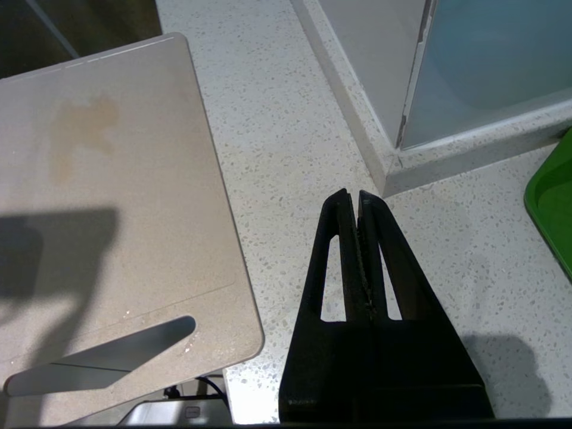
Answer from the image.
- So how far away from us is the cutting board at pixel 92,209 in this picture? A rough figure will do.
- ~37 cm
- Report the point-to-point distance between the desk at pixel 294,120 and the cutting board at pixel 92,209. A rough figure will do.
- ~21 cm
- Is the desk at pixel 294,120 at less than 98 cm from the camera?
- Yes
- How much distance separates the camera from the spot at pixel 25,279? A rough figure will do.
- ~34 cm
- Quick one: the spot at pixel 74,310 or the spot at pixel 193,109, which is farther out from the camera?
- The spot at pixel 193,109
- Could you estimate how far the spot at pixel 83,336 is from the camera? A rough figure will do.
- ~31 cm
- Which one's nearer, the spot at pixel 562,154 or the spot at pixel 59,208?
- The spot at pixel 562,154
